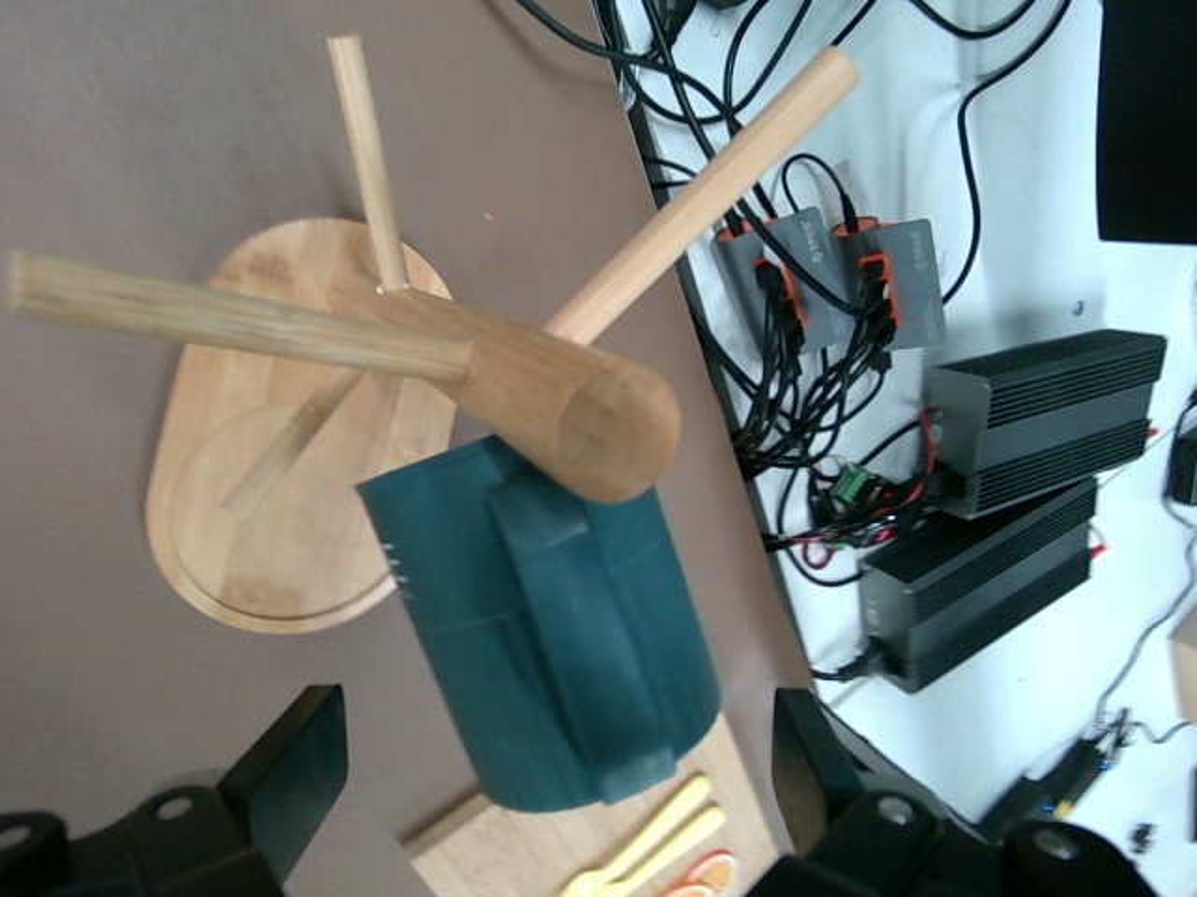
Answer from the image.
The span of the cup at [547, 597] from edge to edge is 70 millimeters.
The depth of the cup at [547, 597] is 150 millimeters.
